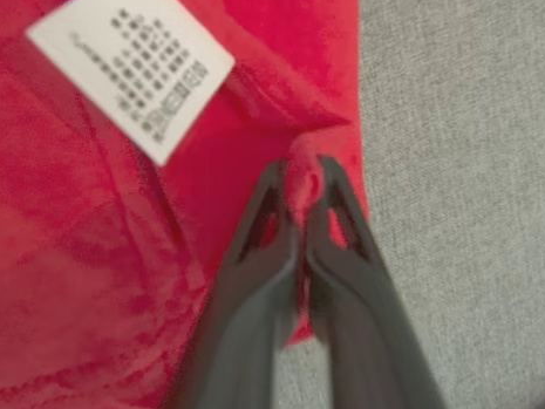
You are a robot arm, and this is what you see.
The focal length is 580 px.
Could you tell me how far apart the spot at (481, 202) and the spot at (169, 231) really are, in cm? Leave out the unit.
10.7

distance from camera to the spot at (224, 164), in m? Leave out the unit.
0.131

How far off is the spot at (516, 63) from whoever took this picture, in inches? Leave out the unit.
7.0

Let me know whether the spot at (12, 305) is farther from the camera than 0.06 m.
Yes.

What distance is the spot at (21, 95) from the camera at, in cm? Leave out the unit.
11.5

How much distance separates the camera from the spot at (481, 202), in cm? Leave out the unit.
18.9

